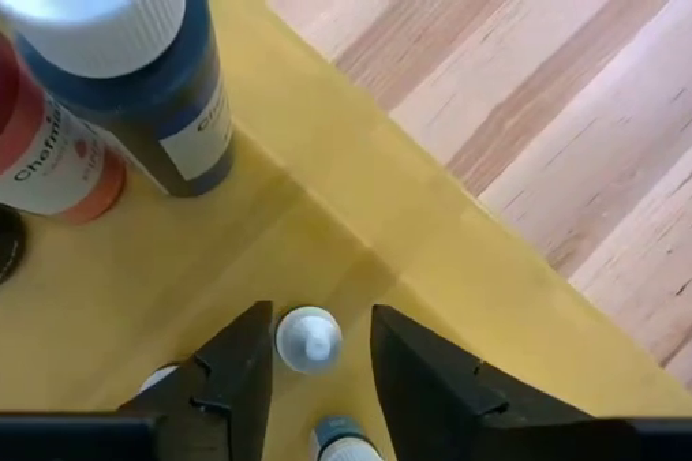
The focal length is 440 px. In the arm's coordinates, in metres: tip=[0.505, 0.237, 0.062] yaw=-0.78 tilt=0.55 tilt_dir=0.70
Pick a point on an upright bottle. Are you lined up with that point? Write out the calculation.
Upright bottle: pixel (309, 338)
Spot straight below the gripper: (330, 326)
Gap right in the picture ≈ -0.006 m
Gap up in the picture ≈ -0.004 m
Picture right, in the arm's axes = (cos(yaw), sin(yaw)) = (cos(-0.78), sin(-0.78)) = (0.711, -0.703)
Picture up, in the arm's axes = (-sin(yaw), cos(yaw)) = (0.703, 0.711)
Move = gap right × picture right + gap up × picture up = -0.006 × (0.711, -0.703) + (-0.004) × (0.703, 0.711) = (-0.007, 0.001) m
Goal = tip + move = (0.505, 0.237) + (-0.007, 0.001) = (0.498, 0.238) m
Distance to move = √((-0.007)² + 0.001²) = 0.007 m
Lined up (within 0.02 m)? 0.007 < 0.02, so yes
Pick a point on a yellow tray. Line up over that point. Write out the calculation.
Yellow tray: pixel (449, 217)
Spot straight below the gripper: (330, 326)
Gap right in the picture ≈ 0.049 m
Gap up in the picture ≈ 0.039 m
Picture right, in the arm's axes = (cos(yaw), sin(yaw)) = (cos(-0.78), sin(-0.78)) = (0.711, -0.703)
Picture up, in the arm's axes = (-sin(yaw), cos(yaw)) = (0.703, 0.711)
Move = gap right × picture right + gap up × picture up = 0.049 × (0.711, -0.703) + 0.039 × (0.703, 0.711) = (0.062, -0.007) m
Goal = tip + move = (0.505, 0.237) + (0.062, -0.007) = (0.567, 0.230) m
Distance to move = √(0.062² + (-0.007)²) = 0.062 m
Already lined up (within 0.02 m)? 0.062 ≥ 0.02, so no
